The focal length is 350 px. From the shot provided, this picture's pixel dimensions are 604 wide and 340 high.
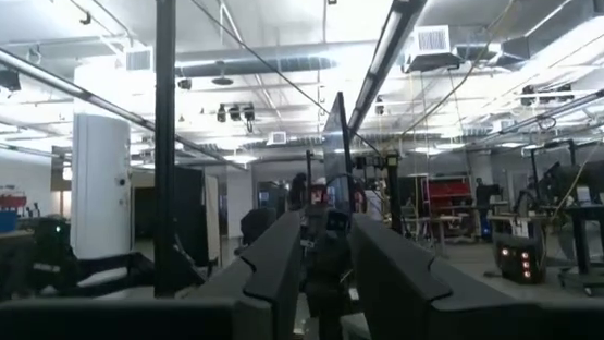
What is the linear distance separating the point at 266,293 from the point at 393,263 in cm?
2.8

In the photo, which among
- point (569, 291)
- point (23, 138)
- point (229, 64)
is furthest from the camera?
point (23, 138)

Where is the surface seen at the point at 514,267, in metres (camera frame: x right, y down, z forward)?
(2.608, 1.197, 4.394)

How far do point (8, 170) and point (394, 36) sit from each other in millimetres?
4772

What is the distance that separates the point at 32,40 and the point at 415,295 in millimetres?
4306

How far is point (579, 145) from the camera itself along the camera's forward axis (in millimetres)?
4584

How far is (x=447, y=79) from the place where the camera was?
173.53 inches

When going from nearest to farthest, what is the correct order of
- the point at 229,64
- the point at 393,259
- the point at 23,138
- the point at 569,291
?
the point at 393,259 → the point at 229,64 → the point at 569,291 → the point at 23,138

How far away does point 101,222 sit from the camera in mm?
3781

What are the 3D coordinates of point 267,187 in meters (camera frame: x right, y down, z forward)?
(-0.460, 0.236, 4.661)

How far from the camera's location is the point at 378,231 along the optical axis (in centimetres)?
9.2

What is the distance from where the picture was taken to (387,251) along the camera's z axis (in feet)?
0.260

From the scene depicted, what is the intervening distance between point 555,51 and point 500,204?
1984 mm

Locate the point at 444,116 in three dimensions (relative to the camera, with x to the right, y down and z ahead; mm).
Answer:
(1912, -723, 4790)

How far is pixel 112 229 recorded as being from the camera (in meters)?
3.842

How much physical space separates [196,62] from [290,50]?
92.1 cm

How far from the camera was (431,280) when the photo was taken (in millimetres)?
66

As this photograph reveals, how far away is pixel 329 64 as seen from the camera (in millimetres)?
3540

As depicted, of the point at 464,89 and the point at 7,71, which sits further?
the point at 464,89

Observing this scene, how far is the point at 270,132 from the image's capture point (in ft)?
15.999

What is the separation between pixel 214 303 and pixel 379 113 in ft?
16.245

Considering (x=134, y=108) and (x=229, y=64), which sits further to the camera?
(x=134, y=108)

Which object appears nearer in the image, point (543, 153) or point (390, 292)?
point (390, 292)
